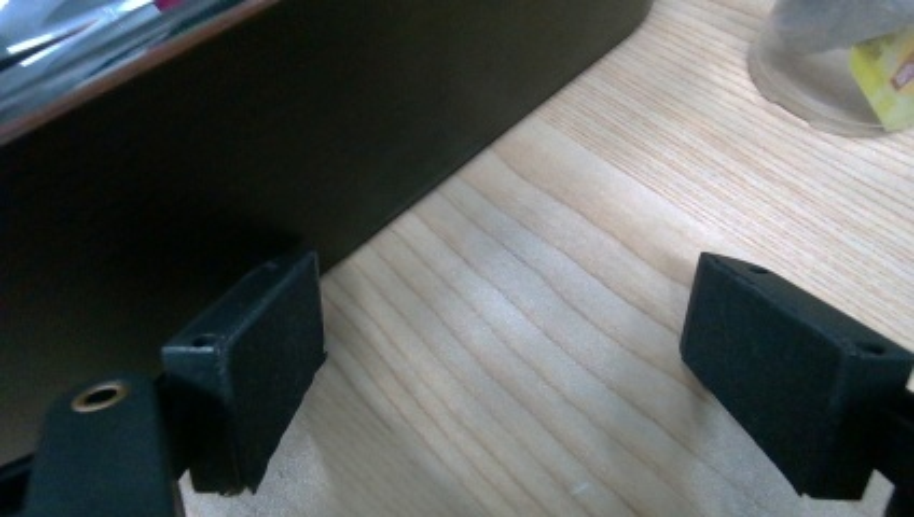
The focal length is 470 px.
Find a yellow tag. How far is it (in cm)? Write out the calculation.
Position in the image: (884, 54)
Endpoints: (881, 37), (881, 121)
Apparent size = 121 − 37 = 84 px
Real size ≈ 2.2 cm
Distance from the camera = focal length × real size / apparent size = 470 × 2.2 / 84 = 12.3 cm
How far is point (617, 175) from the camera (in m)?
0.124
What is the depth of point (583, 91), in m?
0.139
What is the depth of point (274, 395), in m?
0.069
